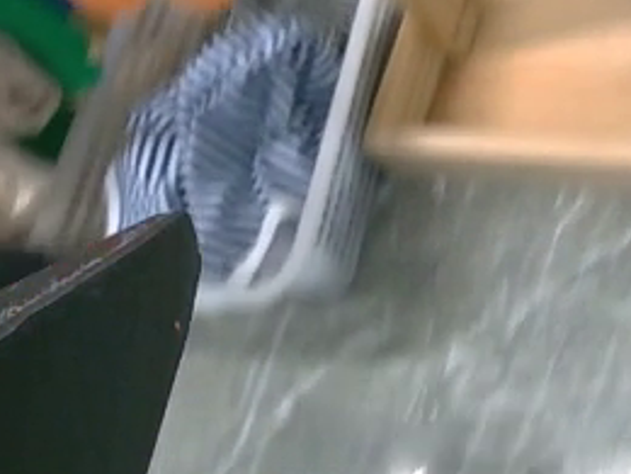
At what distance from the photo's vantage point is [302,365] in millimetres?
702

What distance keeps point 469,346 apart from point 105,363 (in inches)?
20.33

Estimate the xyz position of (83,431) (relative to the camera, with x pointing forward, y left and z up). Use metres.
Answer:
(0.121, 0.026, -0.022)

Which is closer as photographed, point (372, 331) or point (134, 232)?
point (134, 232)

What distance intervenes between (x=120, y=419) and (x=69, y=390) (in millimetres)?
16

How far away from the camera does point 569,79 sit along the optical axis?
645 millimetres

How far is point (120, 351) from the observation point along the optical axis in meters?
0.13

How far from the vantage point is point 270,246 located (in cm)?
63.0

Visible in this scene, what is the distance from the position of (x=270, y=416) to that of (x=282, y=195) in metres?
0.17

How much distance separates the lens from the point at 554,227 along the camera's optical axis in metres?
0.62

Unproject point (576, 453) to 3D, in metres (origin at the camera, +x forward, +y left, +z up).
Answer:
(0.555, -0.152, -0.126)

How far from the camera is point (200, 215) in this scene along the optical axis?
643mm

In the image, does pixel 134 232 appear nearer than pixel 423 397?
Yes

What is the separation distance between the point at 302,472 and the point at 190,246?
0.53 m

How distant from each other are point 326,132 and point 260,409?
0.697 feet

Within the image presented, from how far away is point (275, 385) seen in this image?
70.9 centimetres

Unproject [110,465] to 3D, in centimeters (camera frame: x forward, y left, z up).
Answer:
(13.0, 2.5, -2.8)

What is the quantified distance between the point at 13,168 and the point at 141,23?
202mm

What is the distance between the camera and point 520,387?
0.59 meters

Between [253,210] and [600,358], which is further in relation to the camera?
[253,210]

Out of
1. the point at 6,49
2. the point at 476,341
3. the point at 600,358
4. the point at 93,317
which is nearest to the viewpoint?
the point at 93,317

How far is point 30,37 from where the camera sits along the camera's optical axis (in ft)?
2.23

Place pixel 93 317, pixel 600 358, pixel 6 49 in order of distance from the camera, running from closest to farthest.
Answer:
pixel 93 317 < pixel 600 358 < pixel 6 49
